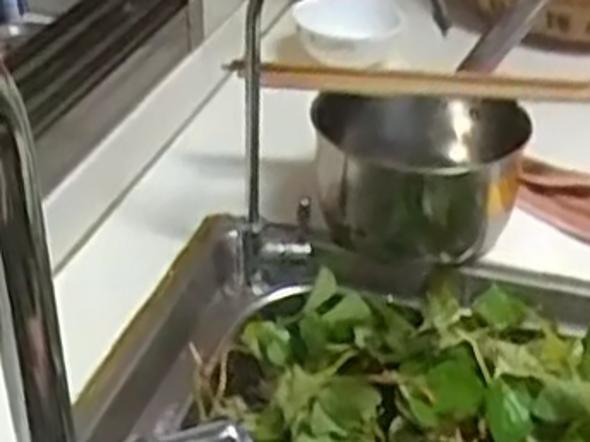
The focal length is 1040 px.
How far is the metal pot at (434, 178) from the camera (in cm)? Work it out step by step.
Endpoints: (311, 126), (531, 126)
Physical size ≈ 16.7 cm
Size in the image = 531 − 311 = 220 px
Distance = focal length × physical size / size in the image = 1040 × 16.7 / 220 = 78.9 cm
